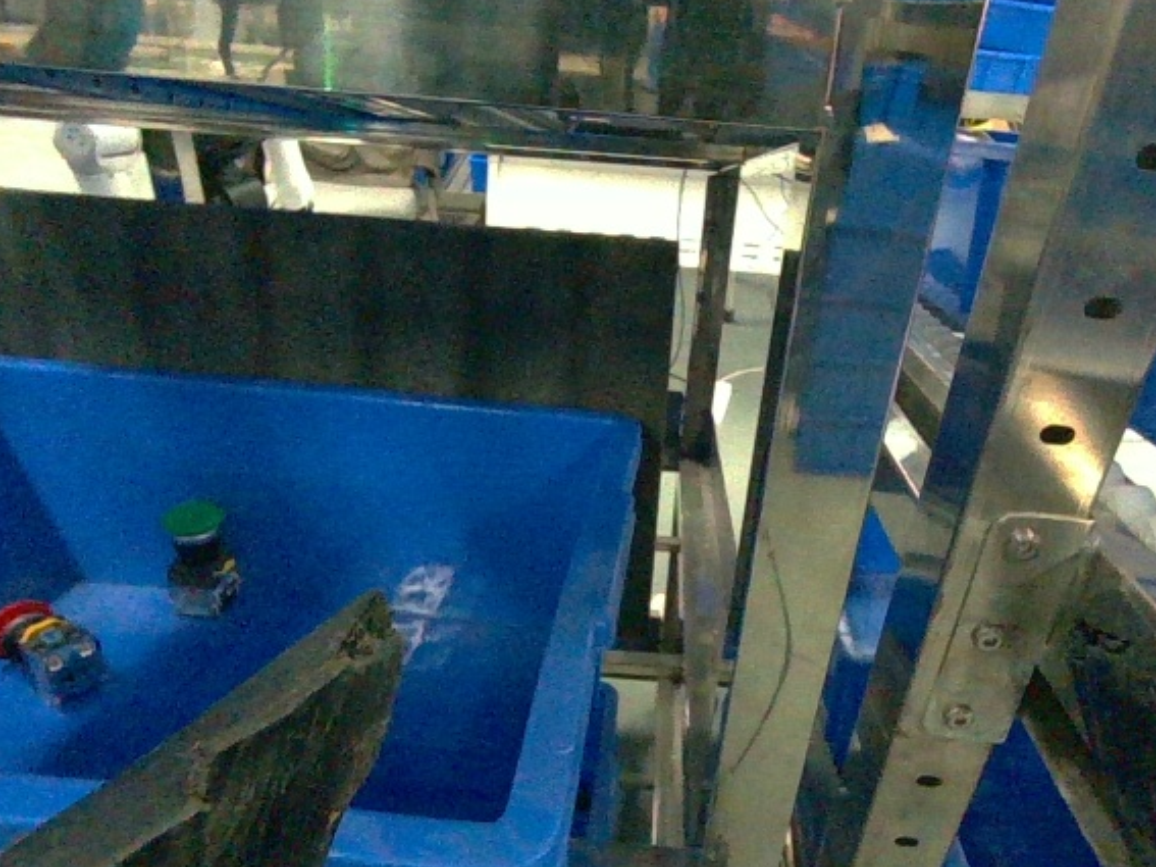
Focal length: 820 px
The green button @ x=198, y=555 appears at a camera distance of 54.4cm.
